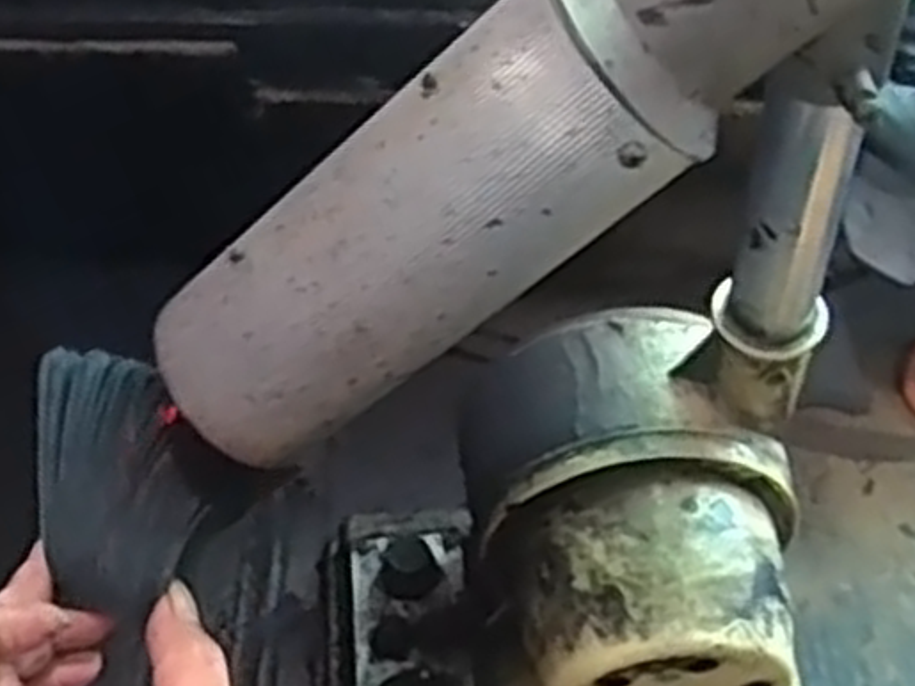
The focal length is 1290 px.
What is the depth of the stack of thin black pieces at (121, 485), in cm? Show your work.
Endpoints: (121, 356), (121, 622)
Physical span: about 8.1 cm
Span in the image = 622 - 356 = 266 px
Distance = focal length * physical span / span in the image = 1290 * 8.1 / 266 = 39.3 cm
